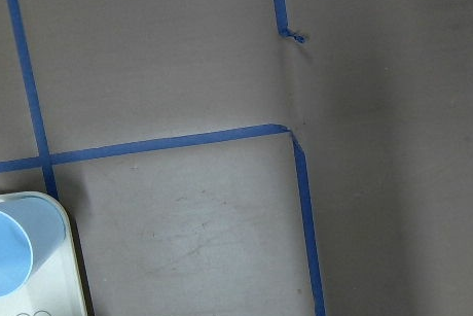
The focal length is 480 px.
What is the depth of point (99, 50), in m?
0.44
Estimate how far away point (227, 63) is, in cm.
44.3
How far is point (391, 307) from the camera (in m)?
0.48
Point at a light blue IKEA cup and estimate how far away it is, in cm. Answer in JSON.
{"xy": [5, 239], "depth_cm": 45.1}
